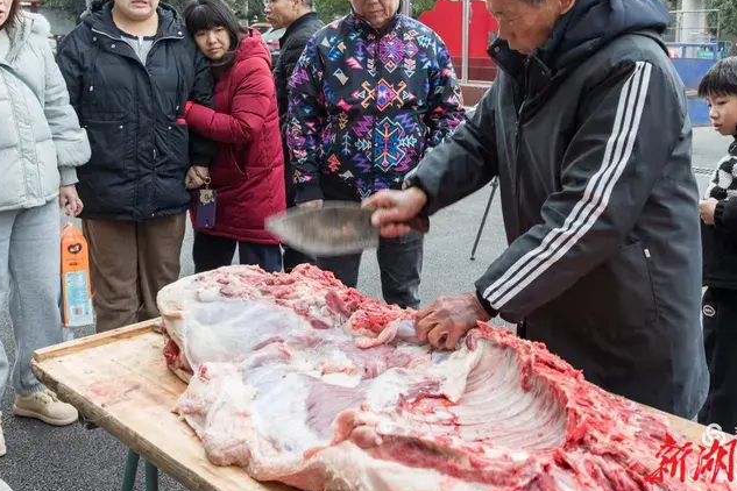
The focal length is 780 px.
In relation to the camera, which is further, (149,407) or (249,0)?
(249,0)

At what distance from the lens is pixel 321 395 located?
2.19m

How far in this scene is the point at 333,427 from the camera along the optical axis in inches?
75.5

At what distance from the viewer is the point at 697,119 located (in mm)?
13275

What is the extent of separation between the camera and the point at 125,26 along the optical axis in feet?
13.5

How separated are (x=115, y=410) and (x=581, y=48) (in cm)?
170

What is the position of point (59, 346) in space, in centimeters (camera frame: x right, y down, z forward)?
(-109, 36, 273)

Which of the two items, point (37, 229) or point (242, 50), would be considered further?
point (242, 50)

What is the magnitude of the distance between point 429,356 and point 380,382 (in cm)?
20

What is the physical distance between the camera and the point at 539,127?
235 cm

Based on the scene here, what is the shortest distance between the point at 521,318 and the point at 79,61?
9.50 ft

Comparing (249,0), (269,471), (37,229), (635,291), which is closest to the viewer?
(269,471)

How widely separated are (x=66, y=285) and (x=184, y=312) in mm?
1907

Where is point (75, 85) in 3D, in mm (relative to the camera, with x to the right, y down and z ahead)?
(-1546, -843, 4051)

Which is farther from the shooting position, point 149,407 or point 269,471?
point 149,407

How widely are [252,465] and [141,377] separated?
2.52ft

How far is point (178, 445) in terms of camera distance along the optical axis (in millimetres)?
2106

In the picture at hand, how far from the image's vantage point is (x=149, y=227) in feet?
14.2

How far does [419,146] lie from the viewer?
4.30m

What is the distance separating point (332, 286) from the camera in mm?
2918

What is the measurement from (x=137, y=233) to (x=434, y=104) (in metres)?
1.82

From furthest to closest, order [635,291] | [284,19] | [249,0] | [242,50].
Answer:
[249,0] > [284,19] > [242,50] > [635,291]

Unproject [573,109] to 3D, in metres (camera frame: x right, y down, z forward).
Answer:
(0.59, -0.39, 2.26)
